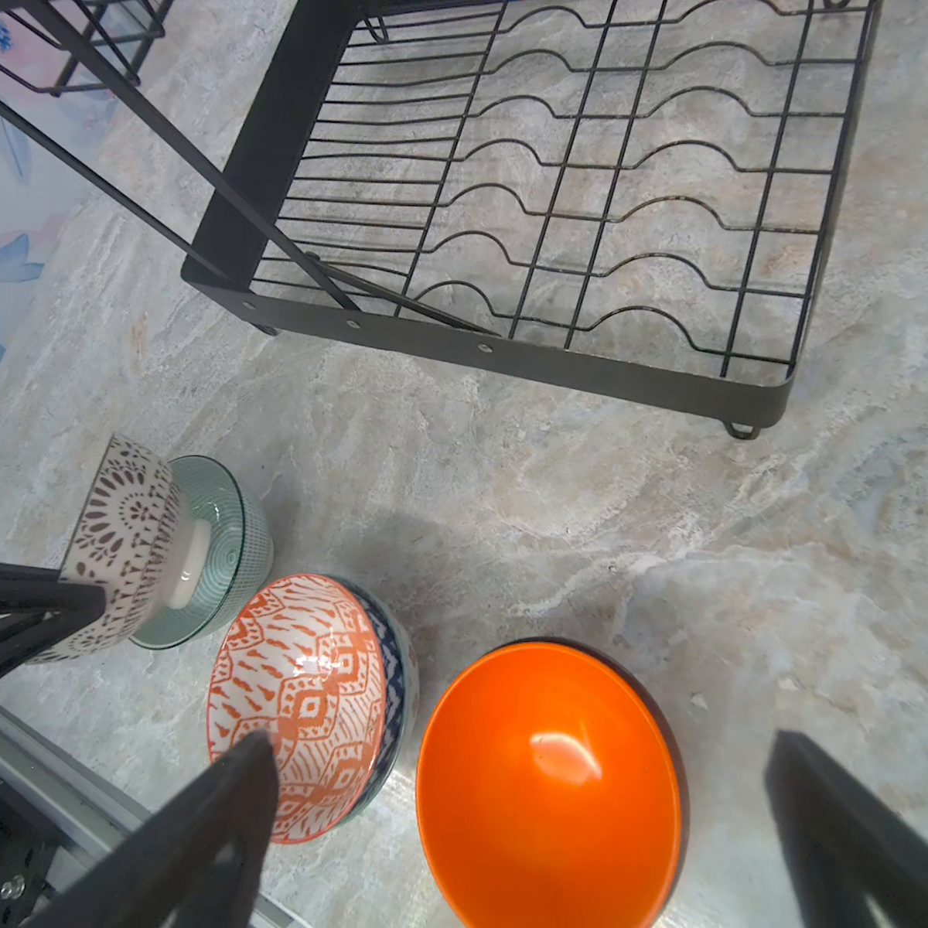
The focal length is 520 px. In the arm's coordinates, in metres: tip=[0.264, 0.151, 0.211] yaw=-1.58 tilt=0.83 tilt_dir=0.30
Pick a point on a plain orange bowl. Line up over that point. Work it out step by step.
Plain orange bowl: pixel (550, 790)
Spot straight below the gripper: (619, 693)
Offset right in the picture ≈ -0.039 m
Offset up in the picture ≈ -0.042 m
Picture right, in the arm's axes = (cos(yaw), sin(yaw)) = (cos(-1.58), sin(-1.58)) = (-0.009, -1.000)
Picture up, in the arm's axes = (-sin(yaw), cos(yaw)) = (1.000, -0.009)
Move = offset right × picture right + offset up × picture up = -0.039 × (-0.009, -1.000) + (-0.042) × (1.000, -0.009) = (-0.042, 0.039) m
Goal = tip + move = (0.264, 0.151) + (-0.042, 0.039) = (0.222, 0.190) m
Distance to move = √((-0.042)² + 0.039²) = 0.057 m
Lined up before moving (within 0.02 m)? 0.057 ≥ 0.02, so no
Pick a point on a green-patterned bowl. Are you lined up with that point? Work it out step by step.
Green-patterned bowl: pixel (240, 552)
Spot straight below the gripper: (619, 693)
Offset right in the picture ≈ -0.219 m
Offset up in the picture ≈ 0.068 m
Picture right, in the arm's axes = (cos(yaw), sin(yaw)) = (cos(-1.58), sin(-1.58)) = (-0.009, -1.000)
Picture up, in the arm's axes = (-sin(yaw), cos(yaw)) = (1.000, -0.009)
Move = offset right × picture right + offset up × picture up = -0.219 × (-0.009, -1.000) + 0.068 × (1.000, -0.009) = (0.070, 0.218) m
Goal = tip + move = (0.264, 0.151) + (0.070, 0.218) = (0.334, 0.369) m
Distance to move = √(0.070² + 0.218²) = 0.229 m
Lined up (within 0.02 m)? 0.229 ≥ 0.02, so no
